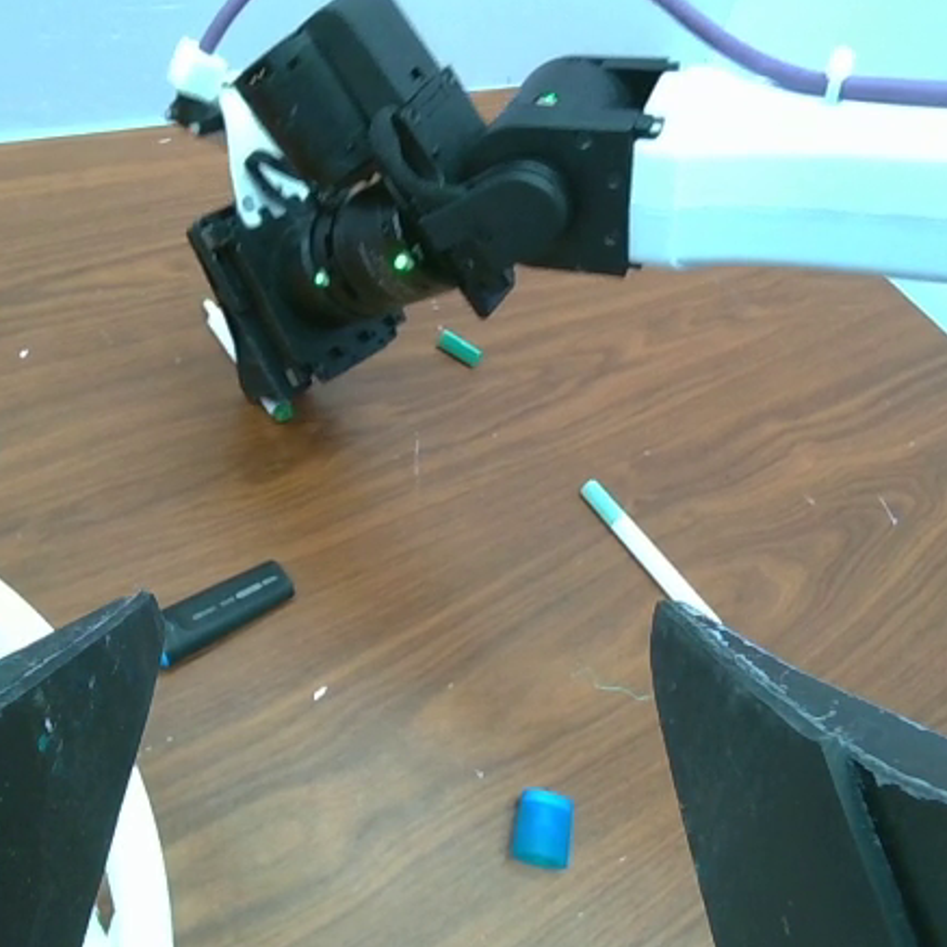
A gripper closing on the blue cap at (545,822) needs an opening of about 27mm.
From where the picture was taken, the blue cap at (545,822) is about 392mm away.
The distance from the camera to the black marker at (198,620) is 409mm.
